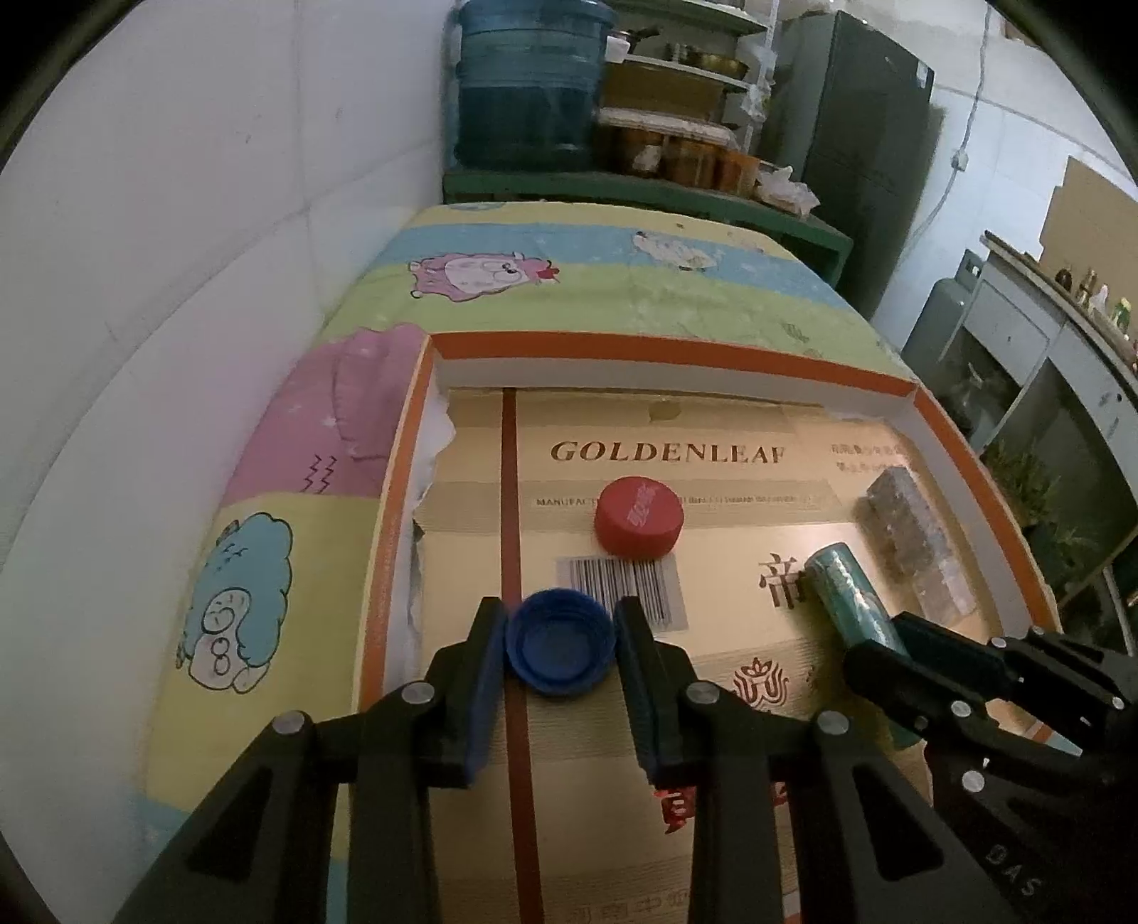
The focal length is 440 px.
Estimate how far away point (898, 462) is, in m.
0.203
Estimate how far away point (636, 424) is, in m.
0.196
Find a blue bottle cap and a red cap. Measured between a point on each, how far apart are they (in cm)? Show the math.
Blue bottle cap: at (559, 637), depth ≈ 12.1 cm
Red cap: at (638, 521), depth ≈ 13.9 cm
Gap across the image ≈ 4.1 cm
Depth gap = 13.9 - 12.1 = 1.8 cm
Distance = √(gap across the image² + depth gap²) = √(4.1² + 1.8²) = 4.5 cm
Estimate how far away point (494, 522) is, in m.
0.150
